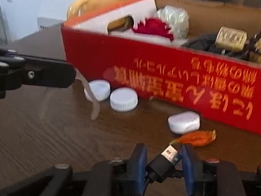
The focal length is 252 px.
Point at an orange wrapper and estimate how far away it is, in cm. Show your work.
Position in the image: (197, 138)
Endpoints: (175, 139), (215, 138)
Apparent span = √((215 - 175)² + (139 - 138)²) = 40 px
Physical span ≈ 3.6 cm
Depth = focal length × physical span / apparent span = 252 × 3.6 / 40 = 22.7 cm
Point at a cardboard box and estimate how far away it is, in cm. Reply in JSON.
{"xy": [207, 80], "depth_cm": 22.3}
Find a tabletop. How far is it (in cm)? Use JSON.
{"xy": [28, 144], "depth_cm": 21.4}
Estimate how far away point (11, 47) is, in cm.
44.0
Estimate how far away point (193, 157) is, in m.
0.112
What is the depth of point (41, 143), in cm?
21.6
